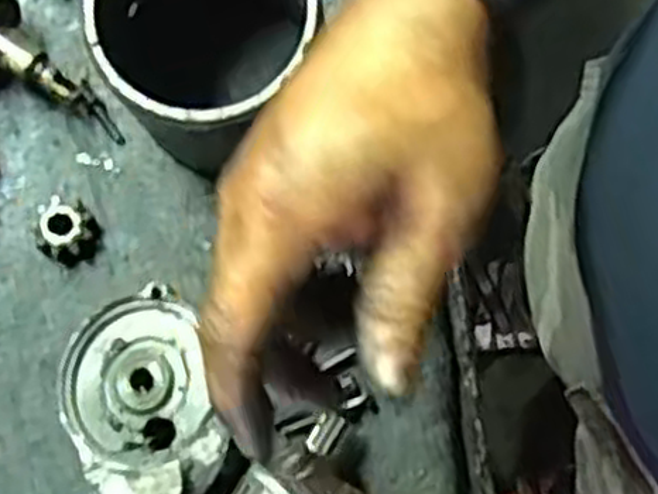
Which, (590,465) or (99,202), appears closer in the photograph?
(99,202)

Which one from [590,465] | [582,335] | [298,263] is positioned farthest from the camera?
[590,465]

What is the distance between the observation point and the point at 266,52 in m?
0.578

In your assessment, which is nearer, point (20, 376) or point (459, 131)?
point (459, 131)

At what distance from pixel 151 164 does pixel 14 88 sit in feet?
0.284

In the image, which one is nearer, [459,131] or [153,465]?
[459,131]

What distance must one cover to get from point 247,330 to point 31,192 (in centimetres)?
30.4

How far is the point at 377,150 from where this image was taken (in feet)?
0.973

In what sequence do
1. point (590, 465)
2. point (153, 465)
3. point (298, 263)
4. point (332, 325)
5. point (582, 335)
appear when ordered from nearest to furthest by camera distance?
point (298, 263)
point (332, 325)
point (153, 465)
point (582, 335)
point (590, 465)

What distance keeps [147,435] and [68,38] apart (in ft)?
0.759

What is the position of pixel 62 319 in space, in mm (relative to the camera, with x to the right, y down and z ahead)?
(-145, 40, 552)

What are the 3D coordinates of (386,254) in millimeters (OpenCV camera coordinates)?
(18, 2, 309)

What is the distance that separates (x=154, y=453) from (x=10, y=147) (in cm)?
19.3

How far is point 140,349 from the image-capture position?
0.526 metres

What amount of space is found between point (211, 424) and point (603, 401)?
206mm

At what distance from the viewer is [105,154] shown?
0.575m

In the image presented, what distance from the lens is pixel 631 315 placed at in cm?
36.1

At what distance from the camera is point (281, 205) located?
29.5 cm

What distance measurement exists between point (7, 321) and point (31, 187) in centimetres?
7.6

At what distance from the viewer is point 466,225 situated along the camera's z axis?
307 millimetres

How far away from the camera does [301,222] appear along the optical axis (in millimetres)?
295

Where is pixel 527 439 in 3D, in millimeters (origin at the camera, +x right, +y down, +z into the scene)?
(261, 254, 1297)

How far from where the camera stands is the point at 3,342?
54.8 centimetres
